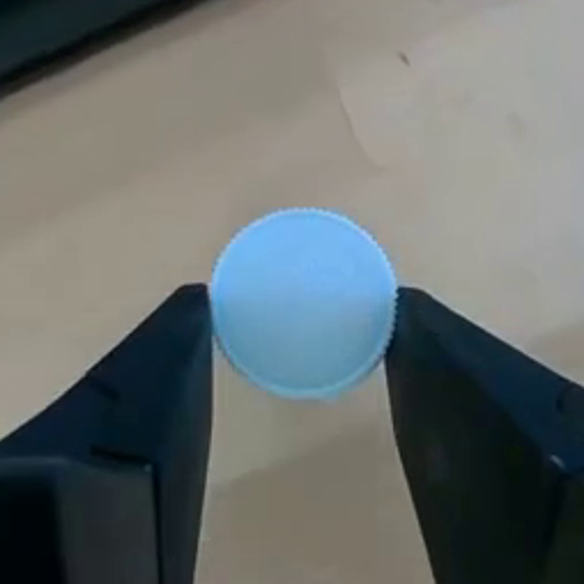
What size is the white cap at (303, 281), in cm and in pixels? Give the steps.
Real span ≈ 2.6 cm
Edges: (303, 210), (303, 396)
Apparent span = 396 - 210 = 186 px
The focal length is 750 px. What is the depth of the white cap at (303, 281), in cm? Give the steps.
Depth = focal length · real span / apparent span = 750 · 2.6 / 186 = 10.5 cm
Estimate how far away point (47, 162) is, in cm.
17.0
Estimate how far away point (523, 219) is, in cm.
16.3
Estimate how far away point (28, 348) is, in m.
0.17
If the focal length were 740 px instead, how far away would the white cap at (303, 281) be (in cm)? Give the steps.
Depth = focal length · real span / apparent span = 740 · 2.6 / 186 = 10.3 cm
